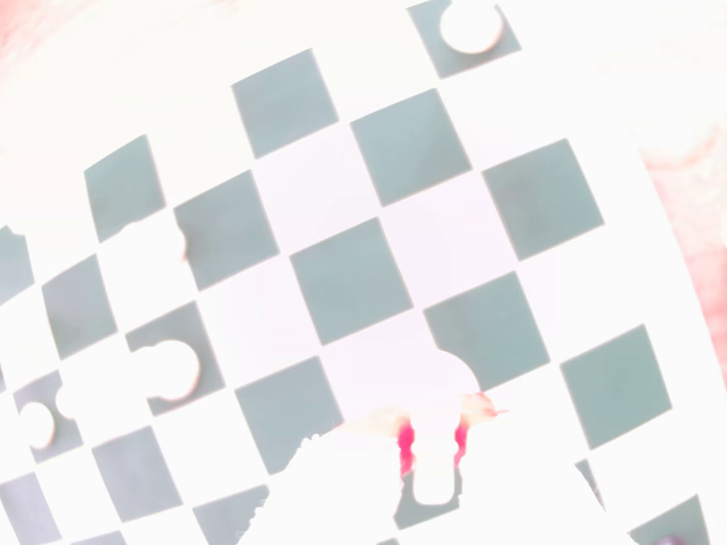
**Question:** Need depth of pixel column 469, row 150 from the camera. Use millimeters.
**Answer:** approximately 224 mm

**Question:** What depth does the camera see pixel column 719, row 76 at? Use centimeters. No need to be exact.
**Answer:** approximately 21 cm

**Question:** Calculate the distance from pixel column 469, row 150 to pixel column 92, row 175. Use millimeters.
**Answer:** approximately 159 mm

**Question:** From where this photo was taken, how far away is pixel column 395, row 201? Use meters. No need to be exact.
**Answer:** approximately 0.23 m

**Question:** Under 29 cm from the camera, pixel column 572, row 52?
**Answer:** yes

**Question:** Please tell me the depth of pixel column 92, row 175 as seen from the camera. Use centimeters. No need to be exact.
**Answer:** approximately 25 cm

